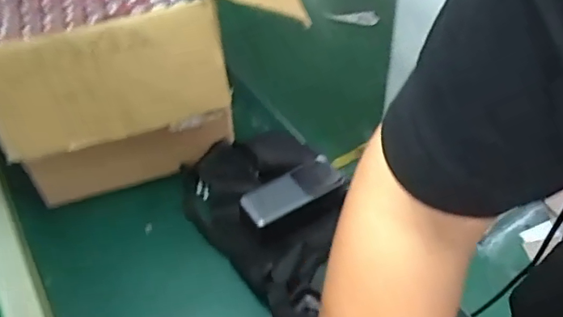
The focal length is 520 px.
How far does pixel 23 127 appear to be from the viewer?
21.98 inches

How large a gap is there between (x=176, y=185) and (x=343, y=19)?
5.527 feet

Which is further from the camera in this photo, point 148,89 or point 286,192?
point 286,192

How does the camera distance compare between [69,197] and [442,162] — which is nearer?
[442,162]

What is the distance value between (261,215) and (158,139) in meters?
0.17

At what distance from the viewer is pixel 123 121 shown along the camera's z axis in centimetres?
58.8

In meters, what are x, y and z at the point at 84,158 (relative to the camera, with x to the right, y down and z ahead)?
(-0.250, -0.001, 0.662)

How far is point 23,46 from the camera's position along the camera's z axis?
514mm

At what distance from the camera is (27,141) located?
0.57m

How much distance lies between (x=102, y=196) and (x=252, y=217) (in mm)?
228

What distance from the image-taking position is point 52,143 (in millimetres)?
578

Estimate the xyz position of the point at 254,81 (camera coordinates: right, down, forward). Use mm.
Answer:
(-105, -298, 2015)

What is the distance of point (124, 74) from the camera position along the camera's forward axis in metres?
0.56

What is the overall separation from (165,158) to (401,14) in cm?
99.2

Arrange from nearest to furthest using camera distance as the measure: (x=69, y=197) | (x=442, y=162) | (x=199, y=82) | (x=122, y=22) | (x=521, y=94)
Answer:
(x=521, y=94) → (x=442, y=162) → (x=122, y=22) → (x=199, y=82) → (x=69, y=197)

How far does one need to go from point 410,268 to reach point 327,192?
1.171 ft

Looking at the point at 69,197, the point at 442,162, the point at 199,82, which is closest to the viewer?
the point at 442,162

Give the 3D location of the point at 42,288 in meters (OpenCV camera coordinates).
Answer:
(-0.282, 0.153, 0.615)

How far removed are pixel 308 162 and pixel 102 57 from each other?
286mm

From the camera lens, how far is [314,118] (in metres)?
2.23

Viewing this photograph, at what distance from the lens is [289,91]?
2.12 meters

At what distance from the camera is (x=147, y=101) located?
23.07 inches

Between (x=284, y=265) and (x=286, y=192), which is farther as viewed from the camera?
(x=286, y=192)
